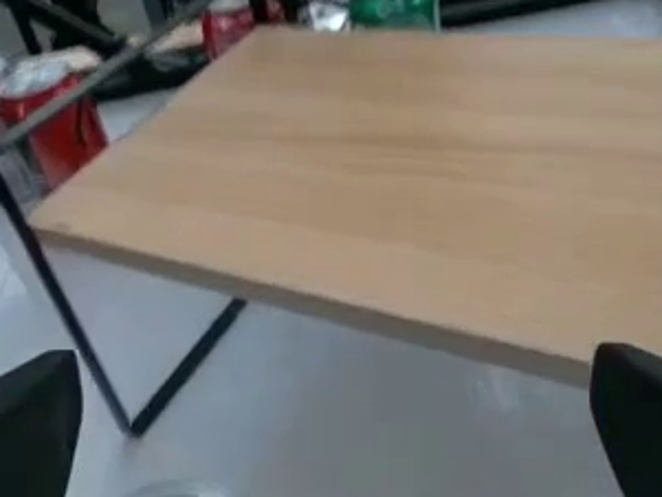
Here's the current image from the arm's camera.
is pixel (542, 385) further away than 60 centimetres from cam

no

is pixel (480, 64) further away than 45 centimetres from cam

no

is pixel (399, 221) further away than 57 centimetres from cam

no

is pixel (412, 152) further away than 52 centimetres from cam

no

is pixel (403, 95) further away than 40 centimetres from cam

no

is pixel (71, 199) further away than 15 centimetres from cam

yes

